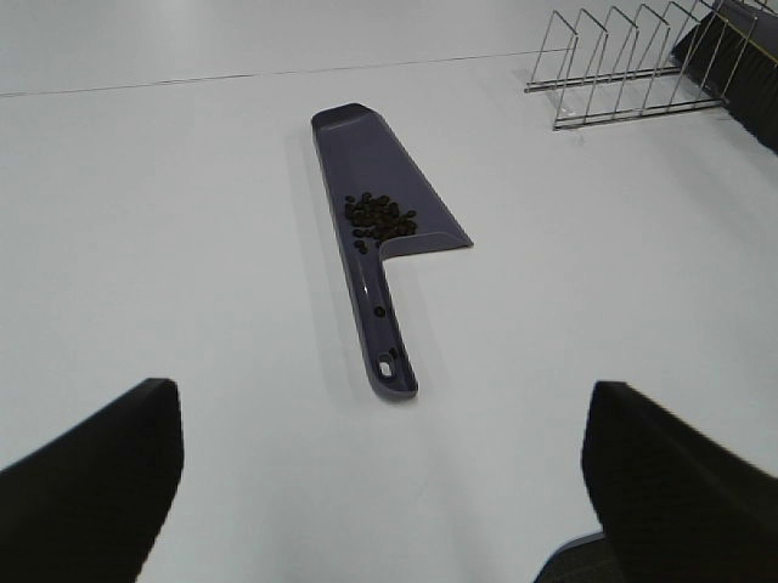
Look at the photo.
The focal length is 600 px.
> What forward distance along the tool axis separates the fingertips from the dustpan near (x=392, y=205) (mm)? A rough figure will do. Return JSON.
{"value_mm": 419}
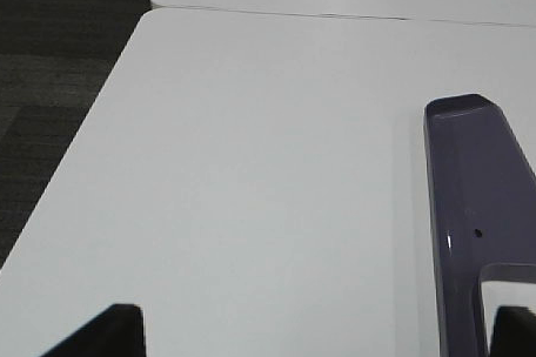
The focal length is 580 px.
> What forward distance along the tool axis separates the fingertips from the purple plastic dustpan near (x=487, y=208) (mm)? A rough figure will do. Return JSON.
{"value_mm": 345}
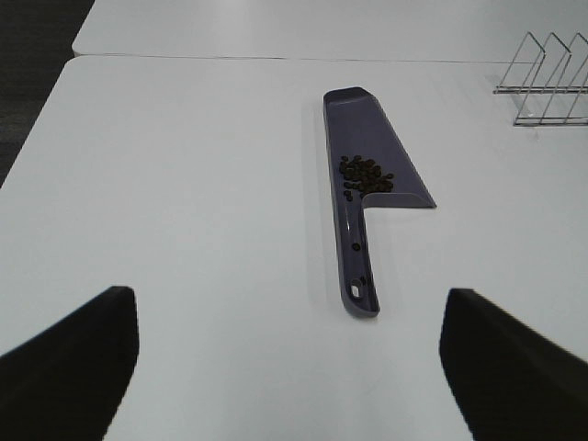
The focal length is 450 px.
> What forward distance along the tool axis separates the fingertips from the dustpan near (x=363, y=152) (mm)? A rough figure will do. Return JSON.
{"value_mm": 431}
